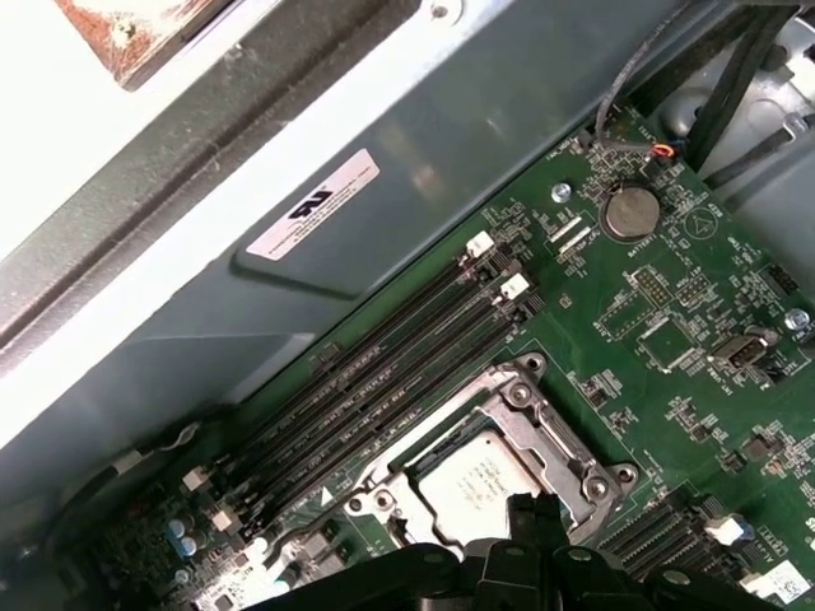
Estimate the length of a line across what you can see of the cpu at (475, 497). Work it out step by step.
Physical size ≈ 4.1 cm
Edge pixels: (438, 528), (518, 462)
Apparent size = √((518 - 438)² + (528 - 462)²) = 104 px
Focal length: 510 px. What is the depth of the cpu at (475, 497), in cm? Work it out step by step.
Depth = focal length · physical size / apparent size = 510 · 4.1 / 104 = 20.1 cm
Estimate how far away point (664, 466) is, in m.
0.191
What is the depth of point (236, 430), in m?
0.215
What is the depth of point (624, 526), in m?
0.192
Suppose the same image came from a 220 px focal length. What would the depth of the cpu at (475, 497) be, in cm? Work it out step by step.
Depth = focal length · physical size / apparent size = 220 · 4.1 / 104 = 8.7 cm
